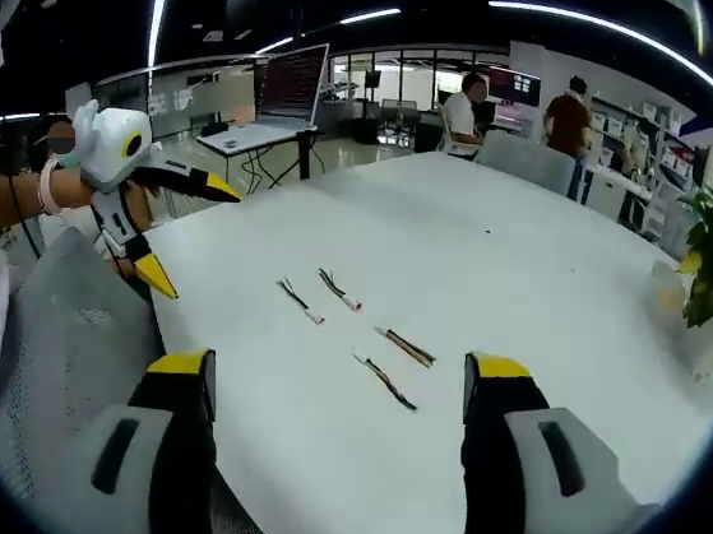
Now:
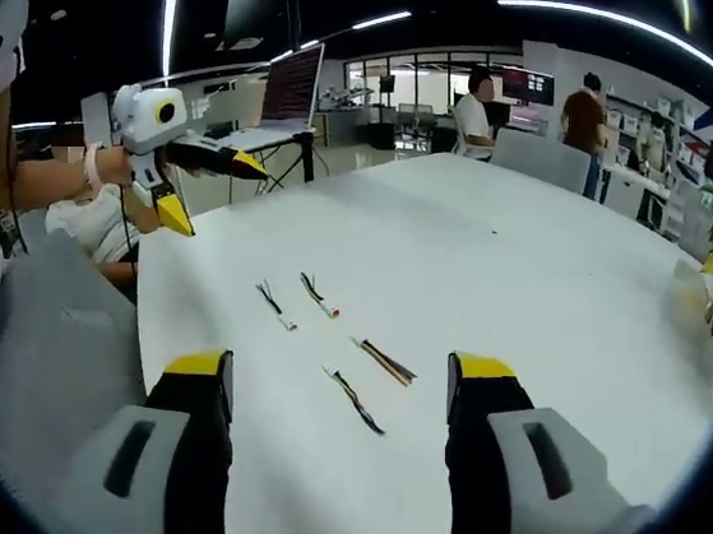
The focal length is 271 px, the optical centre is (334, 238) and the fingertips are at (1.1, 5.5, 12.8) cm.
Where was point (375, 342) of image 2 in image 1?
[396, 331]
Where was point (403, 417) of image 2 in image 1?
[429, 393]
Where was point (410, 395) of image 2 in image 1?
[433, 377]
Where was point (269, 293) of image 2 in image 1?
[292, 289]
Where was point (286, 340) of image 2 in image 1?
[314, 333]
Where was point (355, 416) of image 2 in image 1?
[388, 395]
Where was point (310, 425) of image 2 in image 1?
[350, 407]
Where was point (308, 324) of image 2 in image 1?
[333, 317]
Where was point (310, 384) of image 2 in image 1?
[342, 370]
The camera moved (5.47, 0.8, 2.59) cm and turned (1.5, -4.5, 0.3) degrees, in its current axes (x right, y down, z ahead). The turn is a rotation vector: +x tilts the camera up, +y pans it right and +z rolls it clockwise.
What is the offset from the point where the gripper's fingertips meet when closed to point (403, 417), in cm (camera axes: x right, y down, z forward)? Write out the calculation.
Match in image 1: (429, 393)
Lens distortion: too large to triangulate
Estimated depth ≈ 18.9 cm
Right of the camera ≈ 5.9 cm
Down from the camera ≈ 15.3 cm
Offset = (right, down, depth) - fingertips = (5.9, 15.3, 18.9) - (1.1, 5.5, 12.8) = (4.8, 9.8, 6.1) cm
If I closed now, would that point be between the fingertips? no
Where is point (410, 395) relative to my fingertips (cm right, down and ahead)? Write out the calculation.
Match in image 1: (433, 377)
Lens distortion: too large to triangulate
Estimated depth ≈ 20.8 cm
Right of the camera ≈ 6.8 cm
Down from the camera ≈ 14.2 cm
Offset = (right, down, depth) - fingertips = (6.8, 14.2, 20.8) - (1.1, 5.5, 12.8) = (5.7, 8.7, 8.0) cm
If I closed now, would that point be between the fingertips? no
